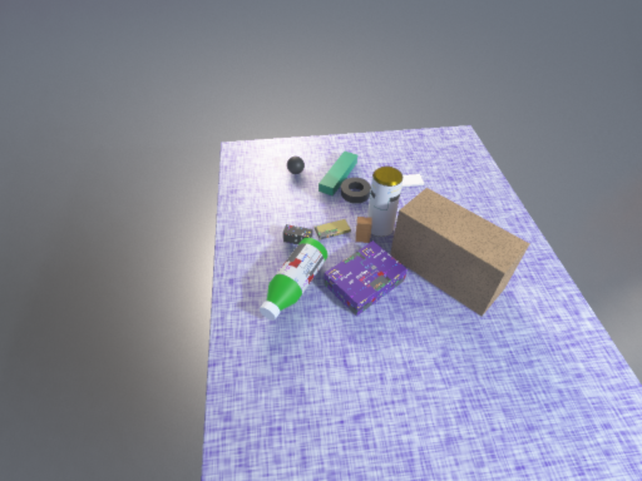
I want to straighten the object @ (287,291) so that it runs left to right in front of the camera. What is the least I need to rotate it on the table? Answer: About 62°.
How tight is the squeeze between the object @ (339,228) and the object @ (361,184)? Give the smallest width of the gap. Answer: About 6 centimeters.
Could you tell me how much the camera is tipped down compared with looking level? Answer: About 48°.
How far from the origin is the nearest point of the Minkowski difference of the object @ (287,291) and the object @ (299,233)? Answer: About 2 centimeters.
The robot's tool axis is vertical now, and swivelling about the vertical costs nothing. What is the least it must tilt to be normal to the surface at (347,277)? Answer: About 0°.
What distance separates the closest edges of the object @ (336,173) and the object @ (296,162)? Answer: About 5 centimeters.
